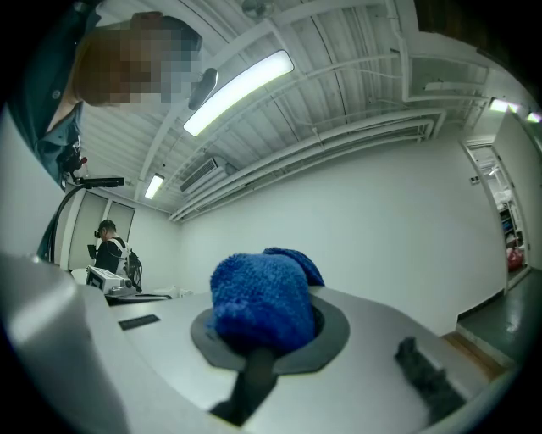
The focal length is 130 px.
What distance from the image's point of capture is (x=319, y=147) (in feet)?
4.50

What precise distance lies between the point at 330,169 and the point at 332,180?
6.56 inches

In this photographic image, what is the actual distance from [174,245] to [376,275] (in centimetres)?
493.3

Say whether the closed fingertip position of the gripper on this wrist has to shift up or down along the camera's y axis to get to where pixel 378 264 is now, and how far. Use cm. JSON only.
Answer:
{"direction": "down", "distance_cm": 40.2}

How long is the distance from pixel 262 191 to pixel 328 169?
1.12 metres

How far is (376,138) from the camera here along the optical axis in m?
1.20

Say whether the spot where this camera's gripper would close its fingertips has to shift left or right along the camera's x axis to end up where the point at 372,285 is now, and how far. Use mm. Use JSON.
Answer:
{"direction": "right", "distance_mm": 998}

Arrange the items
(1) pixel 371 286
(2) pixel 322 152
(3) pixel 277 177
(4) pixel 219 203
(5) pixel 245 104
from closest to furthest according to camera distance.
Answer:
(1) pixel 371 286
(5) pixel 245 104
(2) pixel 322 152
(3) pixel 277 177
(4) pixel 219 203

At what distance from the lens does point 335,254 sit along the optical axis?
4.222 feet

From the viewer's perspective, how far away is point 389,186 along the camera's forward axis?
112.6cm

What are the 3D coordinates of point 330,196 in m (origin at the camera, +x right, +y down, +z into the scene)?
(0.729, -0.277, 1.499)

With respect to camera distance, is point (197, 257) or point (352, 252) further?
point (197, 257)

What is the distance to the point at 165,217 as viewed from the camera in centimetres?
348.7

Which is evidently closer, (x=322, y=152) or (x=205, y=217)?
(x=322, y=152)

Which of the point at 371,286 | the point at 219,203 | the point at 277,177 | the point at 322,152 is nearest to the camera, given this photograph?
the point at 371,286

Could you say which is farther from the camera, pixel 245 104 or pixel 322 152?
pixel 322 152

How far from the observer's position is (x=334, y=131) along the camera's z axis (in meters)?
1.14

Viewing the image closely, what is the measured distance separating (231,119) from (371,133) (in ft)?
5.13

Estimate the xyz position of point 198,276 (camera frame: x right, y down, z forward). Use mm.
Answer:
(-1718, 1361, 2588)

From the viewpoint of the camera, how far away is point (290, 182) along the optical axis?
190.3 cm

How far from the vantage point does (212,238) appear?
2.64m

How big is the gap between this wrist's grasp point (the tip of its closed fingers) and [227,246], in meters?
2.39

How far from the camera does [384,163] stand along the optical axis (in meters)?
1.19

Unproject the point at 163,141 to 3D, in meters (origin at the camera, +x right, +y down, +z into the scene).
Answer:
(-1.740, -1.219, 1.481)

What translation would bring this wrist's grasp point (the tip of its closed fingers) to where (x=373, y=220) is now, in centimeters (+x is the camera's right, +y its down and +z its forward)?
(108.3, -2.8, 105.0)

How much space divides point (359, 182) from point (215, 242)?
2713 millimetres

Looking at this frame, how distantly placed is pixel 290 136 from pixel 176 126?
1.64 metres
